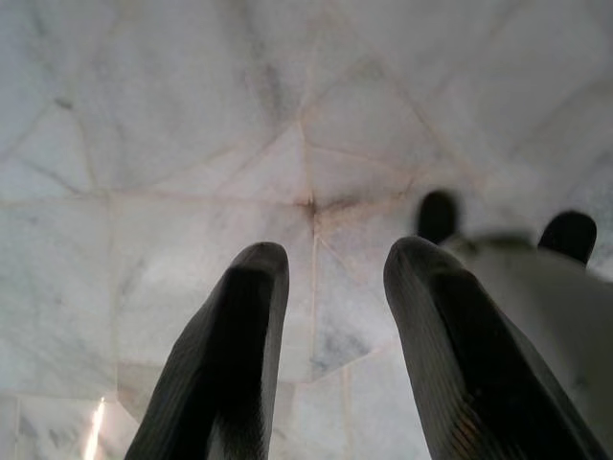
What's the distance from my viewpoint to the point at (295, 25)? Answer in millimetres.
Answer: Depth: 608 millimeters.
the depth at the marble floor @ (192, 145)? Answer in millimetres.
Answer: It's roughly 660 millimeters from the lens.
Work out how far the point at (41, 285) is from the camera's viewpoint. Answer in millimetres.
Answer: Depth: 770 millimeters.
What depth does the camera see the point at (186, 239) at? Answer in millimetres.
Answer: 689 millimeters.
How far does the point at (39, 246) lie from the point of view of this shot? Answer in millimetres.
Answer: Its depth is about 756 millimeters.
Tell me the distance between the point at (261, 156) and the marble floor @ (192, 145). Answer in millimetres.
Answer: They're about 123 millimeters apart.
what depth is the point at (361, 237) at
Answer in millimetres.
Answer: About 644 millimeters from the camera.
